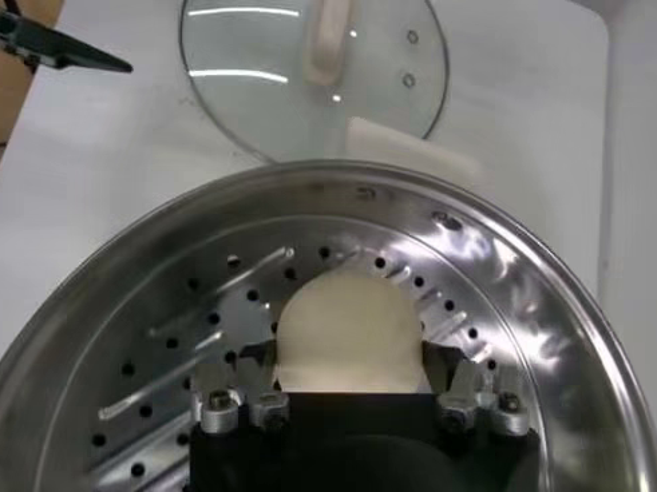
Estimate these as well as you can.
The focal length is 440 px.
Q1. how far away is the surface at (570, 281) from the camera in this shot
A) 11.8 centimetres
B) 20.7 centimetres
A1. B

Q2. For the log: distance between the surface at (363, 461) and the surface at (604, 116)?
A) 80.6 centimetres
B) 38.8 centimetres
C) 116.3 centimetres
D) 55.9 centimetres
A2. D

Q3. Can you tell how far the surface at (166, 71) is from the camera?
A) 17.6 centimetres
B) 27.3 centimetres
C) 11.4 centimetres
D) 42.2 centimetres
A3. D

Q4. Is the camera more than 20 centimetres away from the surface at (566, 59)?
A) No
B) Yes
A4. B

